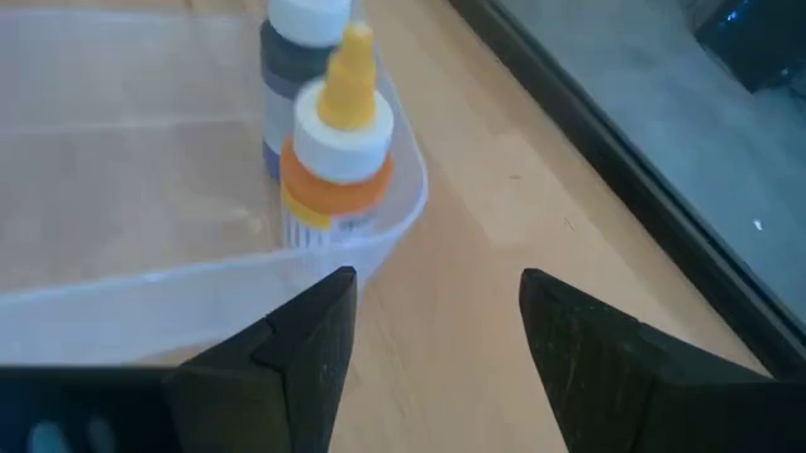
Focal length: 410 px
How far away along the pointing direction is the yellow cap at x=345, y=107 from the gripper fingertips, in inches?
approximately 1.1 inches
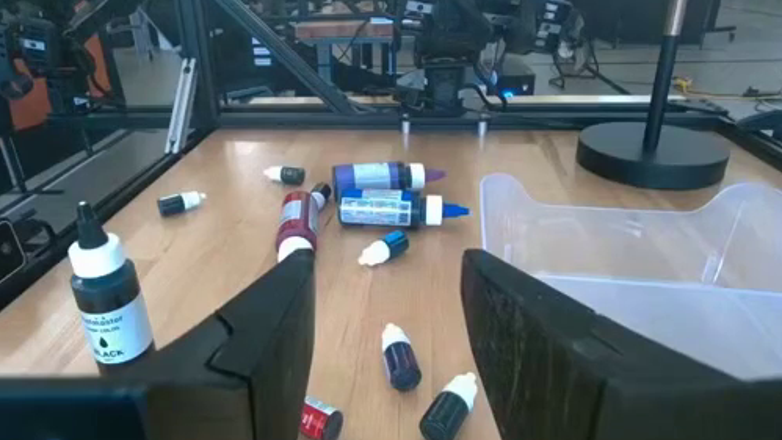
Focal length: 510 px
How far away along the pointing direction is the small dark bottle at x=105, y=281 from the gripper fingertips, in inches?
approximately 5.9 inches
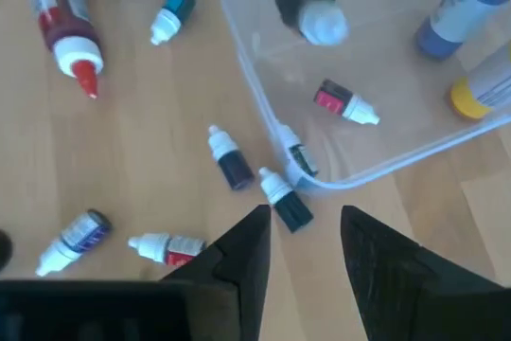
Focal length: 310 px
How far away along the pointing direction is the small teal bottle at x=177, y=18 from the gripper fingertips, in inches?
approximately 6.5 inches
